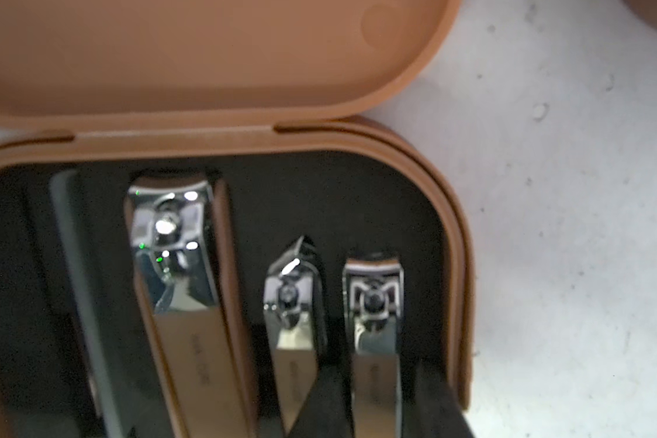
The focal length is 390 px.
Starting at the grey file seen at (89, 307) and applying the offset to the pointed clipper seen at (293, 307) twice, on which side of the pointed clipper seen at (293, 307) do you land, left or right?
Right
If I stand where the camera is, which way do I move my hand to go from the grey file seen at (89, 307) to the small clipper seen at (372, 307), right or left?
Right
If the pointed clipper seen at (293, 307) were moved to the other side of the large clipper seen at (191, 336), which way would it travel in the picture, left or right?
Left
